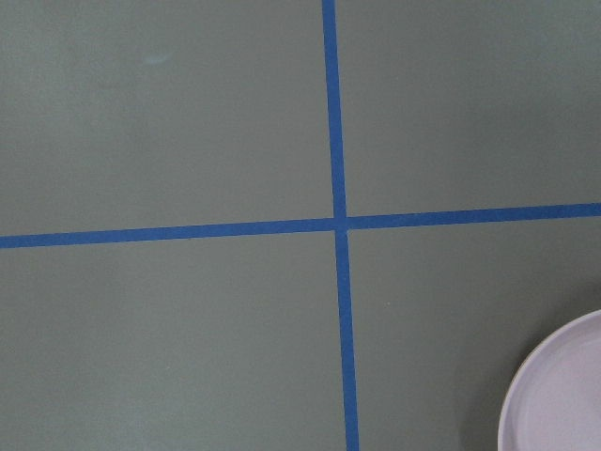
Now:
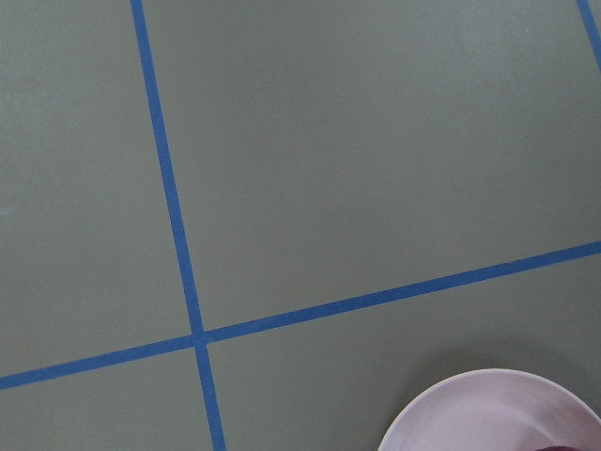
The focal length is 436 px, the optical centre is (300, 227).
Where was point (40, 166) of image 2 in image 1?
[197, 17]
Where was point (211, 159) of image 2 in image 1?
[381, 32]
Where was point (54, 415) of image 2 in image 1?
[187, 274]
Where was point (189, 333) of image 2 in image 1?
[331, 215]
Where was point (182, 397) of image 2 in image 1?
[316, 279]
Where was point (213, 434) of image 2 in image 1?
[342, 320]
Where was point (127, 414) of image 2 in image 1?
[258, 286]
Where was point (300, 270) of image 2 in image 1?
[461, 169]
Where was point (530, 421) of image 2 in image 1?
out of view
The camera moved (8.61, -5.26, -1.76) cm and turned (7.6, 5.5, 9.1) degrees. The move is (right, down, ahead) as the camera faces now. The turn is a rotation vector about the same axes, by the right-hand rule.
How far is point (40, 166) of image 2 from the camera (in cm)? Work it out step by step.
Match in image 1: (197, 17)
Lens distortion: small
Corrected for the turn = (197, 17) rotated by (-7.6, -5.5, -9.1) degrees = (131, 100)
Parallax in x = 131 − 40 = 91 px
Pixels from centre = 131 − 300 = -169 px
Depth = (focal length × move right − pixels from centre × move ahead) / parallax = (436 × 8.61 − (-169) × (-1.76)) / 91 = (3753.96 − 297.44) / 91 = 3456.52 / 91 = 38.0 cm
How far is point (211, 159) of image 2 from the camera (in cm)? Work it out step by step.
Match in image 1: (381, 32)
Lens distortion: small
Corrected for the turn = (381, 32) rotated by (-7.6, -5.5, -9.1) degrees = (310, 93)
Parallax in x = 310 − 211 = 99 px
Pixels from centre = 310 − 300 = 10 px
Depth = (focal length × move right − pixels from centre × move ahead) / parallax = (436 × 8.61 − 10 × (-1.76)) / 99 = (3753.96 − (-17.6)) / 99 = 3771.56 / 99 = 38.1 cm
